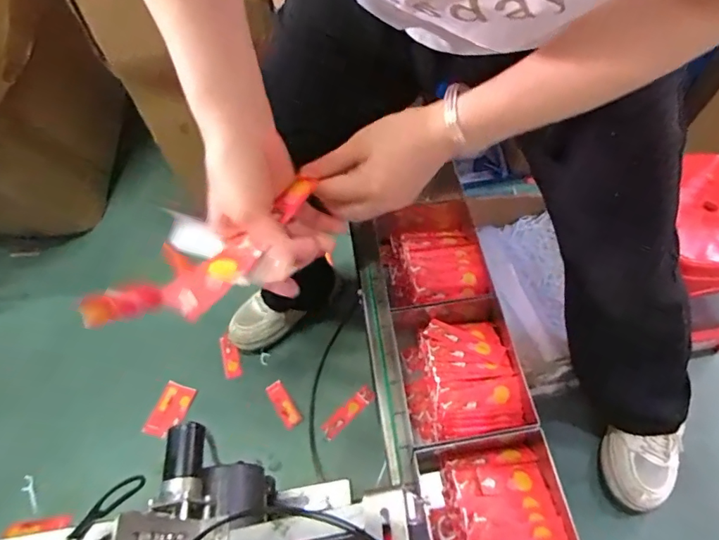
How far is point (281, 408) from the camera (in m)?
0.852
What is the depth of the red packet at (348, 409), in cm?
85.3
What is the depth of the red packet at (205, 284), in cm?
33.2
